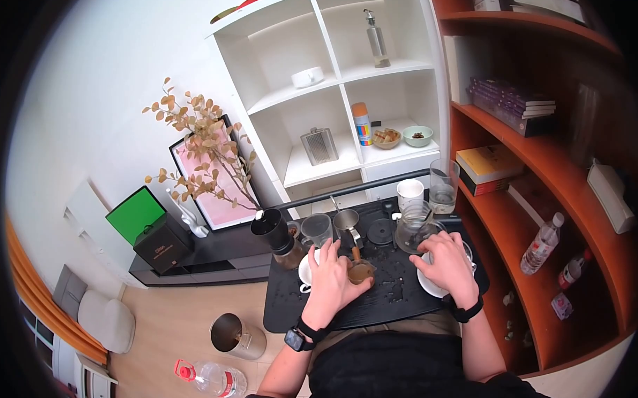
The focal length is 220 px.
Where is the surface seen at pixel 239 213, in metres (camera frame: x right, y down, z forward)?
(-0.737, 0.128, 1.882)

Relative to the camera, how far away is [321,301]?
374 millimetres

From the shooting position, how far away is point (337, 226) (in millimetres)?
582

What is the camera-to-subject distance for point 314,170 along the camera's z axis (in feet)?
3.067

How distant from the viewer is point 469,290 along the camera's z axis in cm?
28.5

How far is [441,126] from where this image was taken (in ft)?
2.368

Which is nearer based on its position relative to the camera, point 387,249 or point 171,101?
point 387,249

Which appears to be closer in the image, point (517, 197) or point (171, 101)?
point (517, 197)

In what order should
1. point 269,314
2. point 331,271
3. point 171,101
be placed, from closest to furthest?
point 331,271
point 269,314
point 171,101

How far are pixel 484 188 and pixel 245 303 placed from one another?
1682 millimetres

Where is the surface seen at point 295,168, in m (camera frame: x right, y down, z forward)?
(-0.111, -0.147, 1.008)

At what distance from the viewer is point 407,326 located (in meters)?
0.443

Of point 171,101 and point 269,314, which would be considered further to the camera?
point 171,101

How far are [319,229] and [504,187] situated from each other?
0.736 meters

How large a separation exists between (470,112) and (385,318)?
2.073 ft

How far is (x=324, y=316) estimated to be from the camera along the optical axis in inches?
14.03

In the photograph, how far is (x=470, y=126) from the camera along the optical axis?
651 mm

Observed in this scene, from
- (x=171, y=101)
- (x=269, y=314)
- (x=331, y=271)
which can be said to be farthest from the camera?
(x=171, y=101)

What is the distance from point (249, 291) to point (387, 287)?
51.42 inches

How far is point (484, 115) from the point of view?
1.534 feet

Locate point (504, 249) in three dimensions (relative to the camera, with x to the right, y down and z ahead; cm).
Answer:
(58.5, 15.5, 47.4)

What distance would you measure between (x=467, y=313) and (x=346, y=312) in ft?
0.895

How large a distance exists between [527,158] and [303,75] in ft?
2.285
